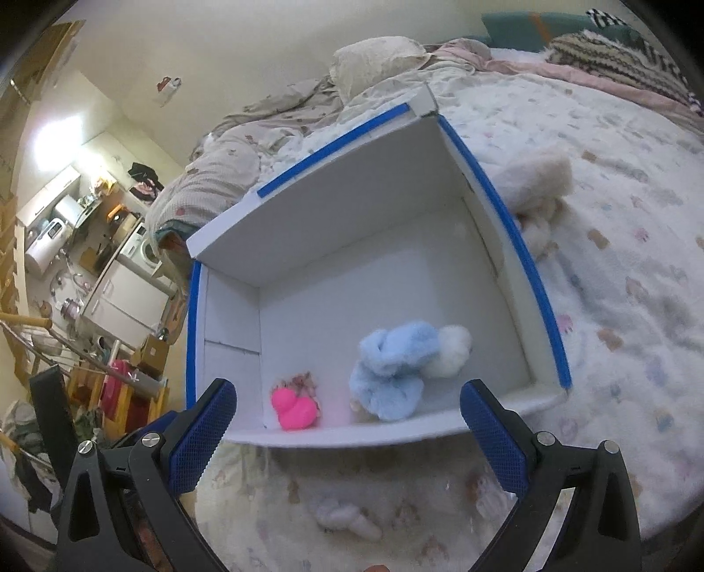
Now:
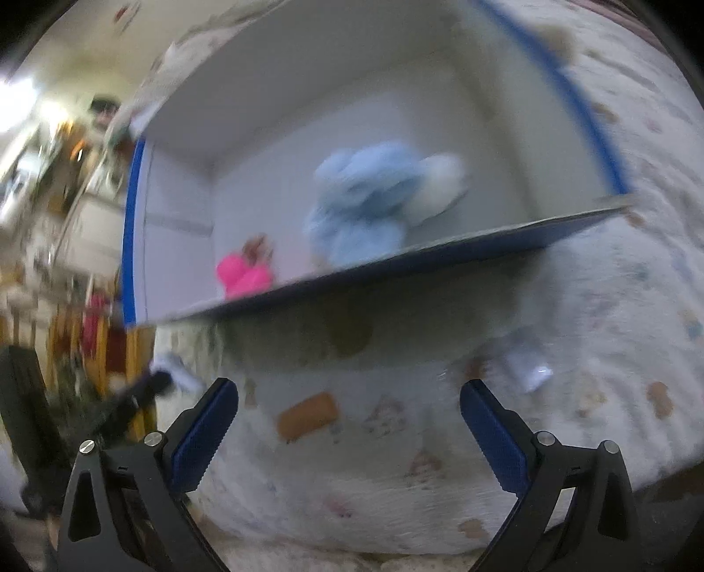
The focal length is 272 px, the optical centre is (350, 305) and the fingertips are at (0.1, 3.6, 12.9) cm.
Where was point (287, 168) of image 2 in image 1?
[328, 312]
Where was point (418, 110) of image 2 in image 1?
[438, 270]
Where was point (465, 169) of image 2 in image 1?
[470, 342]
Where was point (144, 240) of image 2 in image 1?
[204, 358]
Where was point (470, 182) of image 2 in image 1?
[474, 351]
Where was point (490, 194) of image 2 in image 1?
[492, 349]
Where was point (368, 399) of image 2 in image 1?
[392, 503]
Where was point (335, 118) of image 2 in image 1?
[369, 270]
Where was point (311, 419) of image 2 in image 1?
[346, 516]
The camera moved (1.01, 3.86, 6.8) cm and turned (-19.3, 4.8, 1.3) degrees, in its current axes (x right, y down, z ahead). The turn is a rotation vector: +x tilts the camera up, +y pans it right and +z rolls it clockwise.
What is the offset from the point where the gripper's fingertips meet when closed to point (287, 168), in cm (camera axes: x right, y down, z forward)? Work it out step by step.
Same point in image 1: (328, 312)
Lens distortion: too large to triangulate
Depth by eye ≈ 24.7 cm
Right of the camera ≈ -6.4 cm
Down from the camera ≈ -14.0 cm
Offset = (right, down, depth) - fingertips = (-6.4, -14.0, 24.7) - (0.1, 3.6, 12.9) = (-6.5, -17.6, 11.8) cm
Between the fingers? no
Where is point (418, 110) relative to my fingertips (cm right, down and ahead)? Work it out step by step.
Same point in image 1: (438, 270)
Lens distortion: too large to triangulate
Depth by eye ≈ 18.6 cm
Right of the camera ≈ 6.0 cm
Down from the camera ≈ -16.9 cm
Offset = (right, down, depth) - fingertips = (6.0, -16.9, 18.6) - (0.1, 3.6, 12.9) = (5.9, -20.5, 5.7) cm
Between the fingers? no
